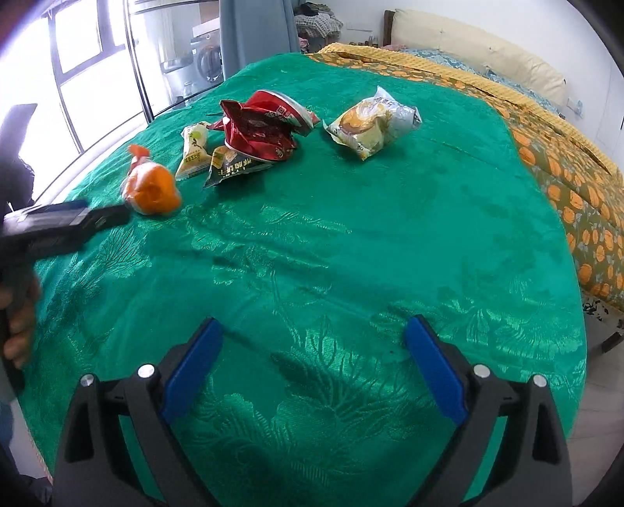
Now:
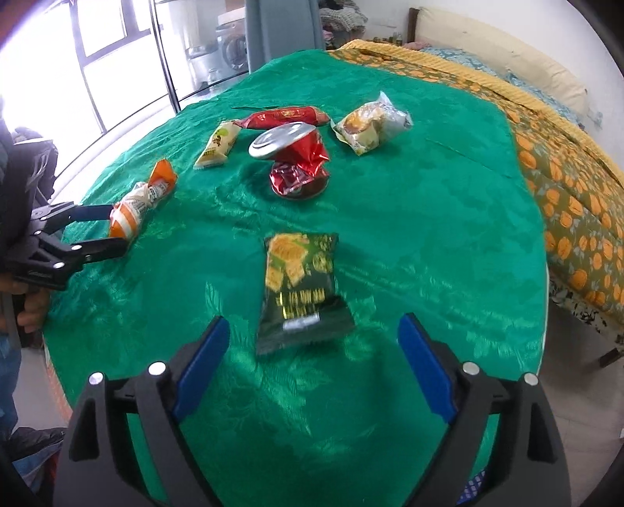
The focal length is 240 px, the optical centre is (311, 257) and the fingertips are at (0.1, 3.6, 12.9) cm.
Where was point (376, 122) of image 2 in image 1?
[381, 119]
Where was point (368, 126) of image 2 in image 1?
[372, 124]
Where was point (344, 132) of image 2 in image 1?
[341, 133]
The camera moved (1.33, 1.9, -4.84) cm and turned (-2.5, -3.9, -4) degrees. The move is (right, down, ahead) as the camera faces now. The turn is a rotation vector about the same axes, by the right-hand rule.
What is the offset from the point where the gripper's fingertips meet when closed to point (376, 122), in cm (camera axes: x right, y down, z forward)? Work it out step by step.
Match in image 1: (381, 119)
Lens distortion: significant, but it mostly cancels in the depth
Corrected for the turn = (381, 119) rotated by (2.5, 3.9, 4) degrees = (412, 107)
Shift in x = 412 − 376 = 36 px
Pixels from centre = 412 − 311 = 101 px
Depth = (focal length × move right − pixels from centre × move ahead) / shift = (240 × 1.33 − 101 × (-4.84)) / 36 = (319.2 − (-488.84)) / 36 = 808.04 / 36 = 22.4 cm
Right of the camera ≈ 7.0 cm
Down from the camera ≈ -14.7 cm
From the fingertips = (right, down, depth) − fingertips = (7.0, -14.7, 22.4) − (0.1, 3.6, 12.9) = (6.9, -18.3, 9.5) cm
Between the fingers? no
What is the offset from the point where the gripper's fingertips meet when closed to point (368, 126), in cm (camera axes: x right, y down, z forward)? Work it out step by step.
Match in image 1: (372, 124)
Lens distortion: significant, but it mostly cancels in the depth
Corrected for the turn = (372, 124) rotated by (2.5, 3.9, 4) degrees = (402, 112)
Shift in x = 402 − 368 = 34 px
Pixels from centre = 402 − 311 = 91 px
Depth = (focal length × move right − pixels from centre × move ahead) / shift = (240 × 1.33 − 91 × (-4.84)) / 34 = (319.2 − (-440.44)) / 34 = 759.64 / 34 = 22.3 cm
Right of the camera ≈ 6.0 cm
Down from the camera ≈ -14.0 cm
From the fingertips = (right, down, depth) − fingertips = (6.0, -14.0, 22.3) − (0.1, 3.6, 12.9) = (5.9, -17.6, 9.4) cm
Between the fingers? no
